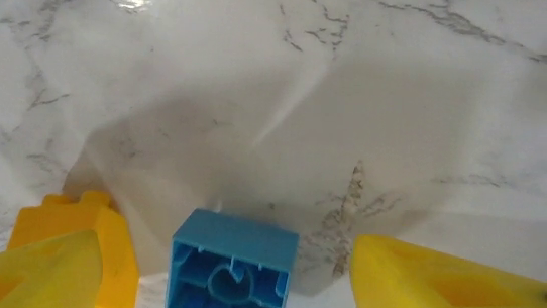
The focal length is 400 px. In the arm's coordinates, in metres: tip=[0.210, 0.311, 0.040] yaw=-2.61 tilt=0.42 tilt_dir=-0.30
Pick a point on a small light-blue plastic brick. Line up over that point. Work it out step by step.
Small light-blue plastic brick: at (231, 284)
Going straight down, the gripper lands at: (241, 229)
Error right in the picture ≈ -0.004 m
Error up in the picture ≈ -0.019 m
Picture right, in the arm's axes = (cos(yaw), sin(yaw)) = (cos(-2.61), sin(-2.61)) = (-0.862, -0.507)
Picture up, in the arm's axes = (-sin(yaw), cos(yaw)) = (0.507, -0.862)
Move = error right × picture right + error up × picture up = -0.004 × (-0.862, -0.507) + (-0.019) × (0.507, -0.862) = (-0.006, 0.018) m
Target = tip + move = (0.210, 0.311) + (-0.006, 0.018) = (0.204, 0.329) m
Distance to move = √((-0.006)² + 0.018²) = 0.019 m
Lined up before moving (within 0.02 m)? 0.019 < 0.02, so yes
